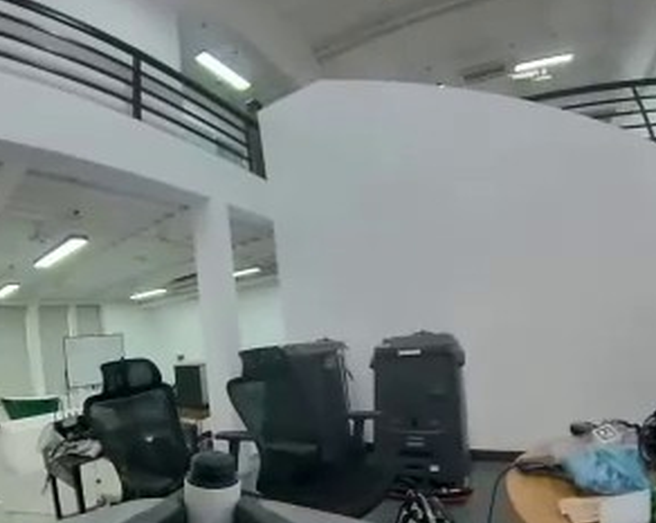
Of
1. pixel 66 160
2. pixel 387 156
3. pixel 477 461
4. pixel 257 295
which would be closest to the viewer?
pixel 66 160

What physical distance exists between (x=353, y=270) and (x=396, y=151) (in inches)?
43.88

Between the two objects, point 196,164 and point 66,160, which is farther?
point 196,164

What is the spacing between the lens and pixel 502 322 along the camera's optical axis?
2688 millimetres

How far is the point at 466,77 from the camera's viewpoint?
16.464 ft

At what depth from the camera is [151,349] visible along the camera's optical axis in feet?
21.561

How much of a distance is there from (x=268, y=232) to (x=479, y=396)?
2.798 m

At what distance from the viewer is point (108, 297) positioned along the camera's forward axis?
5.889 metres

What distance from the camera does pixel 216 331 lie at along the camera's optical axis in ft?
8.408

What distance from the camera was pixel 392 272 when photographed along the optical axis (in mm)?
2989

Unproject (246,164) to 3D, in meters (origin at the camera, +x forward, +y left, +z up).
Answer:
(3.764, 0.864, 1.101)

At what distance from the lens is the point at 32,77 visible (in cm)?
163.0

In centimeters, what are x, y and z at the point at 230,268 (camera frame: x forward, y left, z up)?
(282.0, 81.2, -4.3)

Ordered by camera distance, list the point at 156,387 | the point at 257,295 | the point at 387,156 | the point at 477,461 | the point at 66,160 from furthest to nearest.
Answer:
the point at 257,295 → the point at 387,156 → the point at 477,461 → the point at 66,160 → the point at 156,387

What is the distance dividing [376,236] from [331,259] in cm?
43.8

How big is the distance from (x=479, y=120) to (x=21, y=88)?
3.347m

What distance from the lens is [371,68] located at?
5.328m

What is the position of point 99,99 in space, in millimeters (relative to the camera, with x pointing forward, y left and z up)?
(2133, 1594, 1323)

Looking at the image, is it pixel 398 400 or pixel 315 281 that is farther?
pixel 315 281

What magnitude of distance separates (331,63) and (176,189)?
4.203 m

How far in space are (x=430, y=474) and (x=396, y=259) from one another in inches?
66.32

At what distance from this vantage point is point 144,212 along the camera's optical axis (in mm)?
3281

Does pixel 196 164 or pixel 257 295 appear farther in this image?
pixel 257 295
